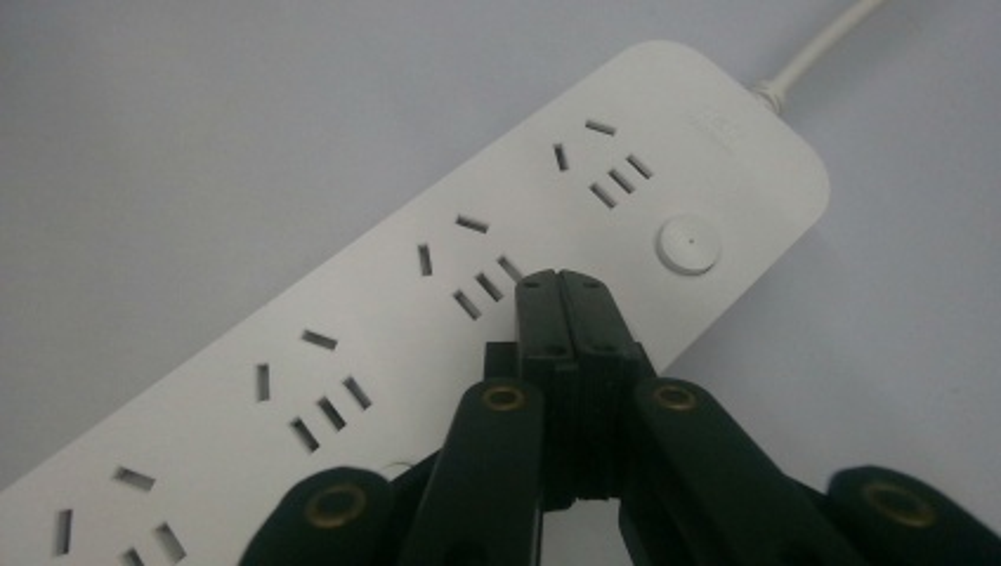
> What's the z-distance of the round button from the camera? A rough figure will do.
118 mm
> Let's figure out how wide the round button is. A rough figure will do.
15 mm
> What's the spatial distance between the round button at (690, 246) and the power strip at (652, 187)? A rough figure will do.
17 mm
